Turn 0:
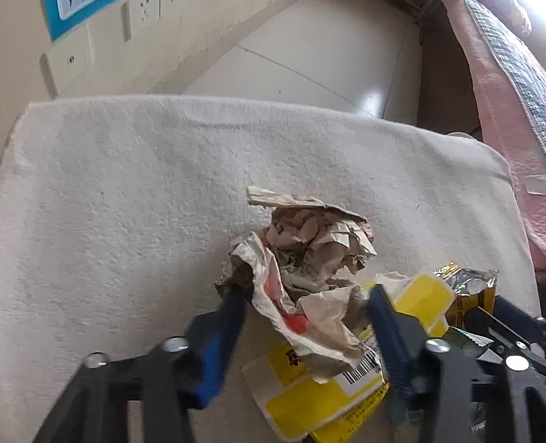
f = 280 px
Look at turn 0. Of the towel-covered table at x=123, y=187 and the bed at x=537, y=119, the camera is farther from the bed.
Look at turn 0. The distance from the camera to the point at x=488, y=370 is 58 millimeters.
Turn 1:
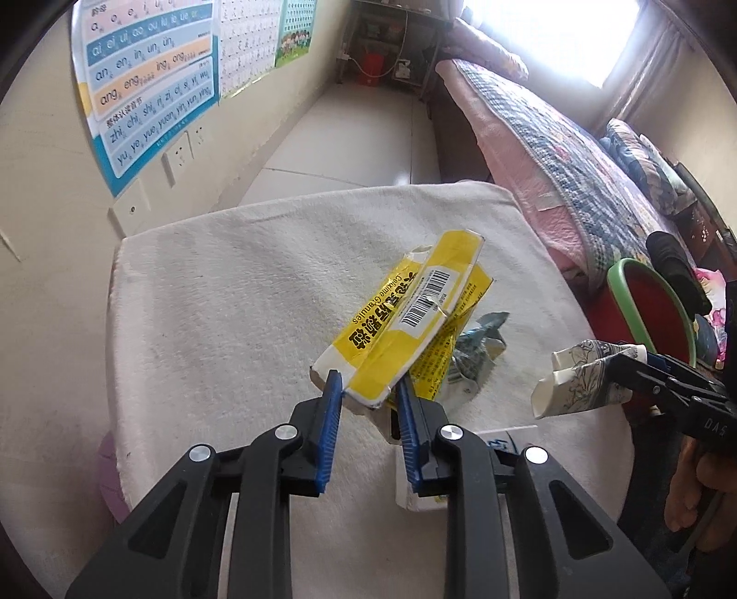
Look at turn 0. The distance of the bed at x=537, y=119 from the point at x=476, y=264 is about 441 millimeters.
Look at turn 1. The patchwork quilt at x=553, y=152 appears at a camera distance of 488 millimeters.
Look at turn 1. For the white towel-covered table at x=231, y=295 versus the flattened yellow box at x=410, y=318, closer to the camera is the flattened yellow box.
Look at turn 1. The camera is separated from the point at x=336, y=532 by 154 millimeters.
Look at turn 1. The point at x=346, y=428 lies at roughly 193 millimeters from the camera.
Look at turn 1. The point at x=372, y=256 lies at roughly 270 millimeters from the camera.
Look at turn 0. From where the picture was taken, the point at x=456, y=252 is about 205 millimeters away.
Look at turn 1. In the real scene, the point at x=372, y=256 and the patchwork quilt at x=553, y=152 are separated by 583 millimeters, point to point.
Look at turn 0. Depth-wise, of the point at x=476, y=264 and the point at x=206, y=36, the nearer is the point at x=476, y=264.
